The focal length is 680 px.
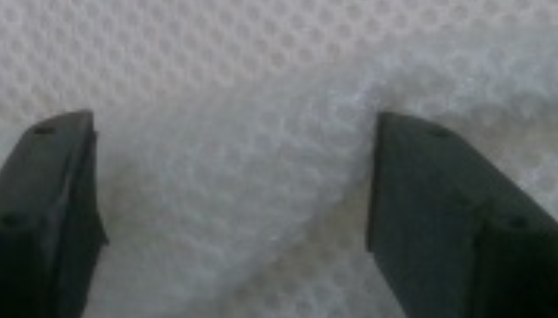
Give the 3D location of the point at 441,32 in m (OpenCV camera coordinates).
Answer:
(0.025, -0.020, 0.110)

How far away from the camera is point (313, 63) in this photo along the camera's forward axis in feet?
0.38

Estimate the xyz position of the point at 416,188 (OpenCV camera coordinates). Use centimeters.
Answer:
(1.7, 0.4, 8.9)

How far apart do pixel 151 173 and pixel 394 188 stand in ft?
0.14

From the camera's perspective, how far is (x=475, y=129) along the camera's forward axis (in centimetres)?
10.9

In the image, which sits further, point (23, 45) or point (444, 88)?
point (23, 45)

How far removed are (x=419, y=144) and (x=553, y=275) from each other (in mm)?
23

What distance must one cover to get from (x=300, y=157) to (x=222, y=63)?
2.9cm

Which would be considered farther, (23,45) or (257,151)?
(23,45)

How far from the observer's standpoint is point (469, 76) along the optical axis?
10.3 cm

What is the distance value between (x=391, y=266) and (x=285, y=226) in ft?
0.07

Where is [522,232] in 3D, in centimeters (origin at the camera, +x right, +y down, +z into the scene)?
(2.4, 0.7, 7.3)

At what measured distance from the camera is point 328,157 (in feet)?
0.35

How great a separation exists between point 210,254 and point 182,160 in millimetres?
16

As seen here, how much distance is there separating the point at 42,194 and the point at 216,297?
0.05 metres

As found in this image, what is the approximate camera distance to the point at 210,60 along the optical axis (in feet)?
0.41

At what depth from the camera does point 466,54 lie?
104 mm

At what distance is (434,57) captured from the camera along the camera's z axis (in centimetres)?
10.5

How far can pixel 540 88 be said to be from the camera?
103mm

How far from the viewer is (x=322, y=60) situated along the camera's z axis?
121 millimetres
